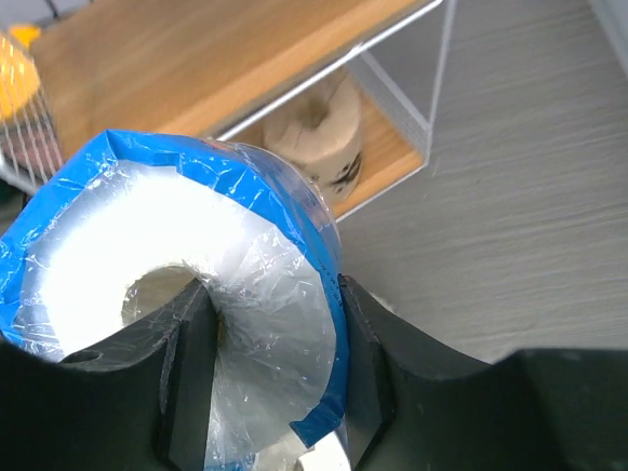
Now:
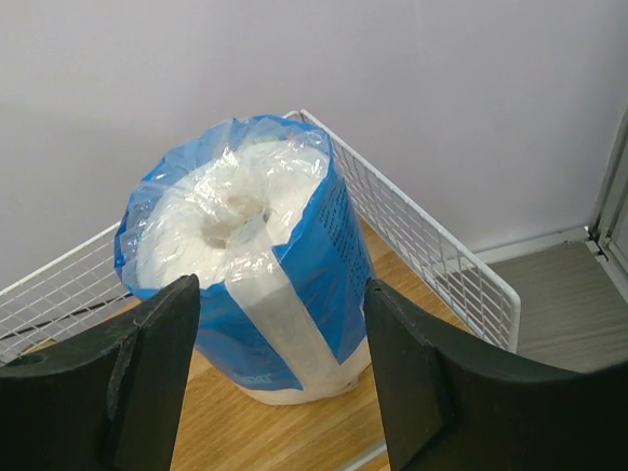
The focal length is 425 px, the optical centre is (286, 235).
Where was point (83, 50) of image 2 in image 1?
out of view
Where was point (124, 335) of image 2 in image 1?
on the gripper
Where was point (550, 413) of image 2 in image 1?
on the gripper
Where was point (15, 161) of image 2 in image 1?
out of view
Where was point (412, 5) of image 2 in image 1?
out of view
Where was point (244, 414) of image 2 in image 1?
out of view
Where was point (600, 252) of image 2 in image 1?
out of view
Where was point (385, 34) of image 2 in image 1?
out of view
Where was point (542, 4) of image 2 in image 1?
out of view
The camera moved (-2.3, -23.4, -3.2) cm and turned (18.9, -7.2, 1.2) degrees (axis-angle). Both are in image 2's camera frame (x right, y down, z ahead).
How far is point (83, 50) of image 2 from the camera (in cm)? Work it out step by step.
Same point in image 1: out of view, so can't triangulate
Depth: about 43.3 cm
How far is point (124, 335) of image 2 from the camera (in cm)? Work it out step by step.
Same point in image 1: it moves with the camera, so can't triangulate
Depth: about 8.9 cm
